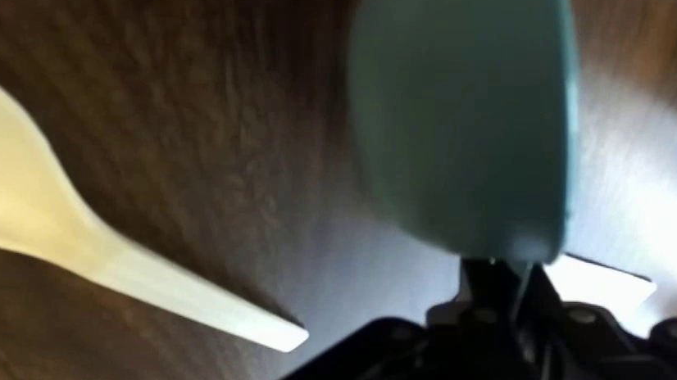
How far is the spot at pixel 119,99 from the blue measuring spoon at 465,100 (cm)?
6.9cm
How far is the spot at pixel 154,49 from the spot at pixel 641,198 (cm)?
19.7cm
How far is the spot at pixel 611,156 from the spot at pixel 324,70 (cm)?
12.1cm
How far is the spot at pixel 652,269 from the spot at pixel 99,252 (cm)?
25.5cm
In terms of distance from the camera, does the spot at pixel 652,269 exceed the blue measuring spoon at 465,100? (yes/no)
Yes
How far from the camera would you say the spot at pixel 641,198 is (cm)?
23.5cm
